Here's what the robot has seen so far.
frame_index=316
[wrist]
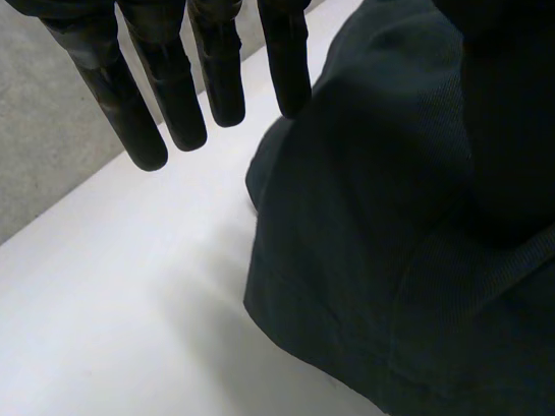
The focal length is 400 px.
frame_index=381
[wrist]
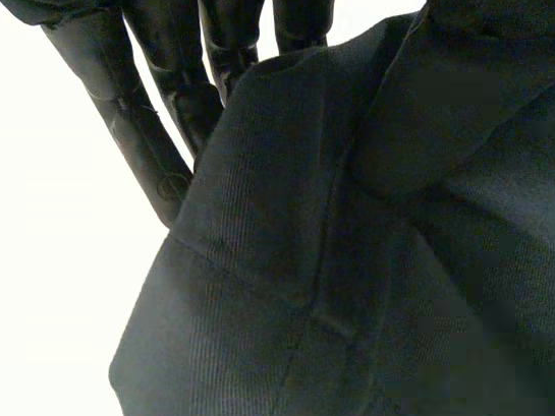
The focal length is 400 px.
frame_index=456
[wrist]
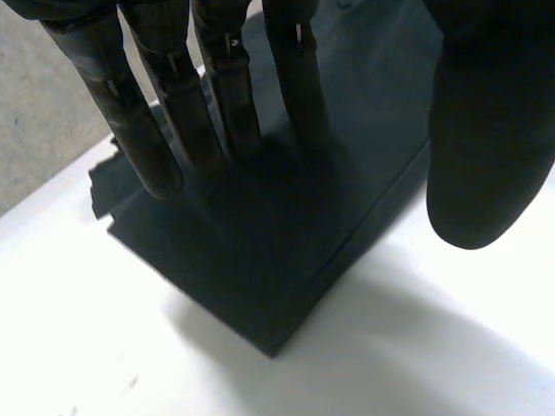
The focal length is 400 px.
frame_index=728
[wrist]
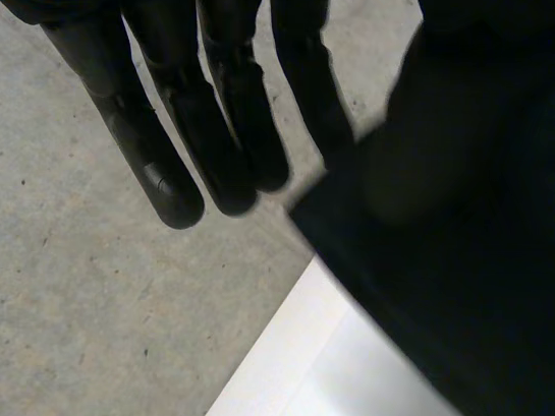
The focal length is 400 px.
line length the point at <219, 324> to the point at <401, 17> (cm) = 51.5
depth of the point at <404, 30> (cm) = 60.3
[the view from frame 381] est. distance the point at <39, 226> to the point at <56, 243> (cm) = 2.8
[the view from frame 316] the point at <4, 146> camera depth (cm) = 51.3
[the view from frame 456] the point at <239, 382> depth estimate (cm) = 17.5
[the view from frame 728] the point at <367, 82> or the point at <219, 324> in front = point at <219, 324>
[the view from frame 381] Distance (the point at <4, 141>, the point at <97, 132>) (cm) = 10.1
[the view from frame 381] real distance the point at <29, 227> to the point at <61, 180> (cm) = 6.7
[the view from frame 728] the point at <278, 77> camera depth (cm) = 53.3
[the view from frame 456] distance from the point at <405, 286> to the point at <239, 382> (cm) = 8.7
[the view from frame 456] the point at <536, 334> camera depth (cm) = 14.6
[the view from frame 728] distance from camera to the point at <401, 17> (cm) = 60.4
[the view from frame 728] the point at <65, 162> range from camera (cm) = 44.8
